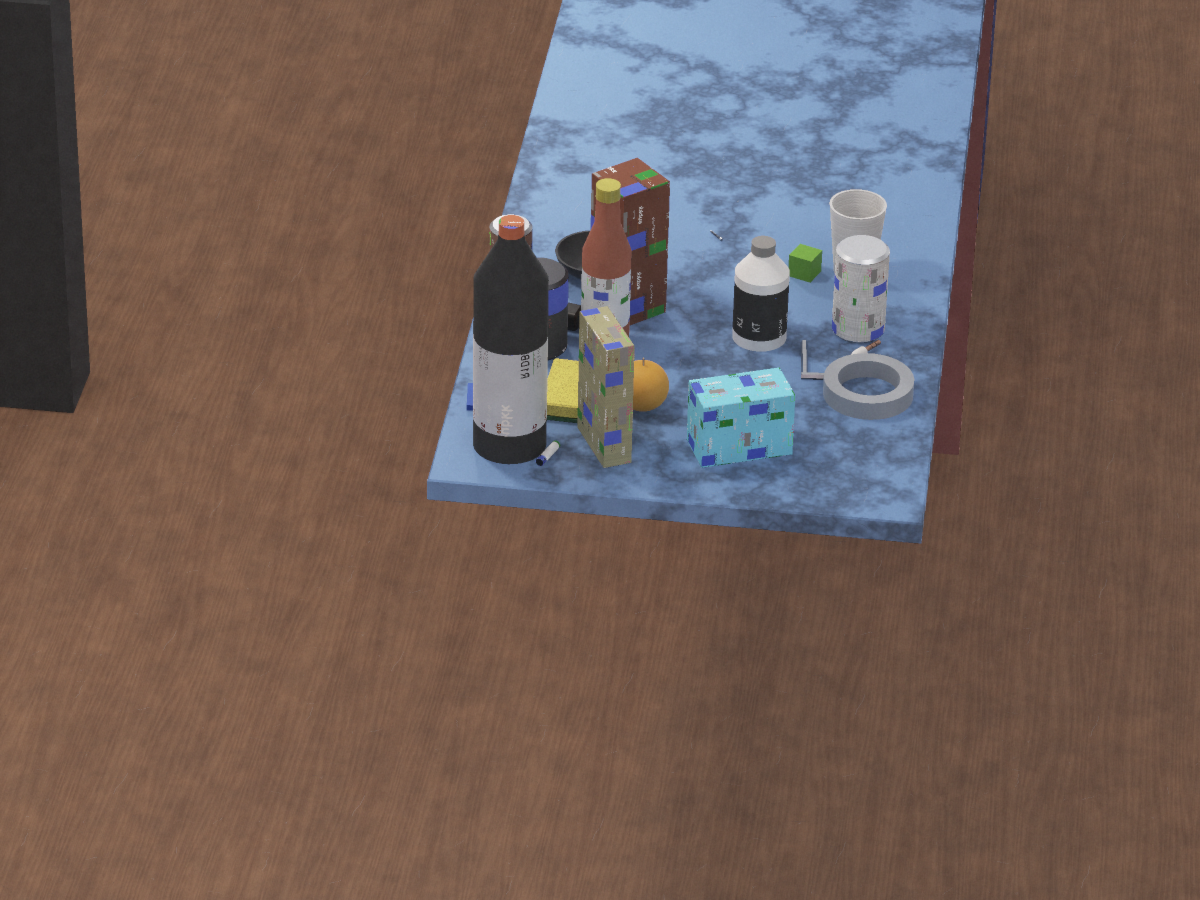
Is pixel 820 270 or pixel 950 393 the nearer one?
pixel 820 270

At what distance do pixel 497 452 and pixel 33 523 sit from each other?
62.35 inches

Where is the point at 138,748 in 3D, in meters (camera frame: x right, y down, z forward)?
(-0.647, 0.419, 6.242)

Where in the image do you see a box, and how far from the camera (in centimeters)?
(740, 417), 526.3 centimeters

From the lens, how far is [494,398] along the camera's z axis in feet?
17.190

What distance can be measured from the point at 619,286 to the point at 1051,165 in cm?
231.8

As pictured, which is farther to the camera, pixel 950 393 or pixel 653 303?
pixel 950 393

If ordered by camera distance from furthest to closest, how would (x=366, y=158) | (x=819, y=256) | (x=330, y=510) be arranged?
1. (x=366, y=158)
2. (x=330, y=510)
3. (x=819, y=256)

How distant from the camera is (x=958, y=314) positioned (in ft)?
22.094

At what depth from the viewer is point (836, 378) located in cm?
541.0

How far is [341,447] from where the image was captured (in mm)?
6864

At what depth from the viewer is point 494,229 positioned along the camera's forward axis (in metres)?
5.471

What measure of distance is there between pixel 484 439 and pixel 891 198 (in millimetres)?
801

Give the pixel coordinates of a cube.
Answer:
(805, 263)

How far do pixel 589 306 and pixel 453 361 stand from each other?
1636mm

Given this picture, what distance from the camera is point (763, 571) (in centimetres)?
661.7

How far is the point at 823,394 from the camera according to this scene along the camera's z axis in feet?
17.781

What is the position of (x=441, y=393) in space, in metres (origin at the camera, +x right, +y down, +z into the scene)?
(-0.249, -0.089, 6.992)

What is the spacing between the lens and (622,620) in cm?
651.0
